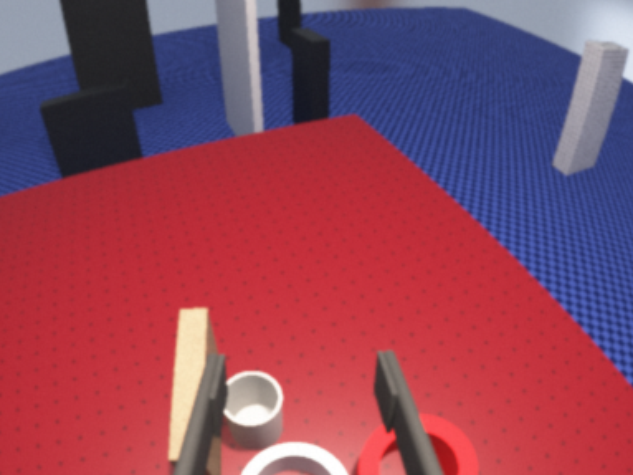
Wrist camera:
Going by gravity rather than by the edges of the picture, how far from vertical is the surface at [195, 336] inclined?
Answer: 89°
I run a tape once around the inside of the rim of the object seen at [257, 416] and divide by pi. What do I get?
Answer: 5.2 centimeters
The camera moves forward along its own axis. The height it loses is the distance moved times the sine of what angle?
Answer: 41°
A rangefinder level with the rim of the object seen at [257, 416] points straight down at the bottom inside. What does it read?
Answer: 6.8 centimeters
